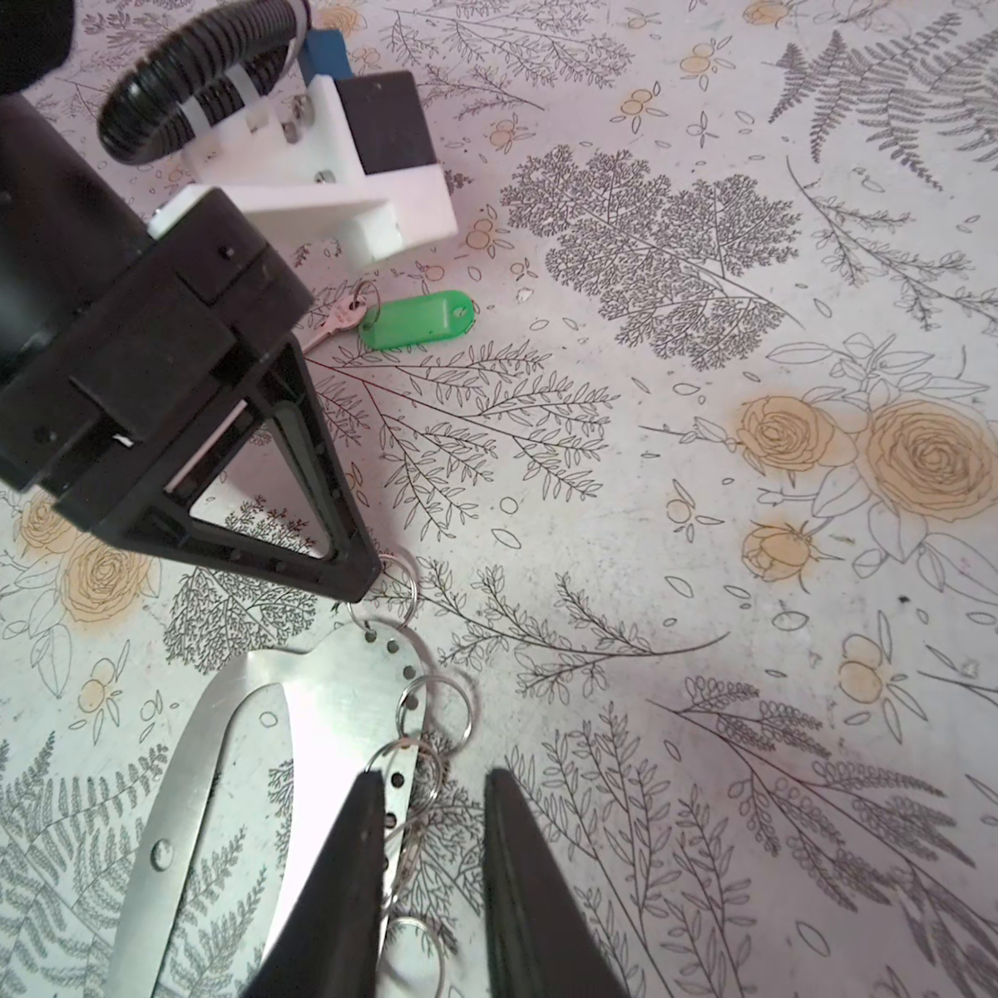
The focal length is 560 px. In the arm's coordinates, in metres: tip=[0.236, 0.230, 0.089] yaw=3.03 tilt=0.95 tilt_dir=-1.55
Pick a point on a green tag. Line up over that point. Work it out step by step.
Green tag: pixel (434, 317)
Going straight down, the gripper lands at: (479, 798)
Gap right in the image ≈ -0.010 m
Gap up in the image ≈ 0.166 m
Image right, in the arm's axes = (cos(yaw), sin(yaw)) = (cos(3.03), sin(3.03)) = (-0.994, 0.111)
Image up, in the arm's axes = (-sin(yaw), cos(yaw)) = (-0.111, -0.994)
Move = gap right * image right + gap up * image up = -0.010 * (-0.994, 0.111) + 0.166 * (-0.111, -0.994) = (-0.008, -0.166) m
Goal = tip + move = (0.236, 0.230) + (-0.008, -0.166) = (0.228, 0.064) m
Length of the move = sqrt((-0.008)^2 + (-0.166)^2) = 0.166 m
Lined up before moving (within 0.02 m)? 0.166 >= 0.02, so no
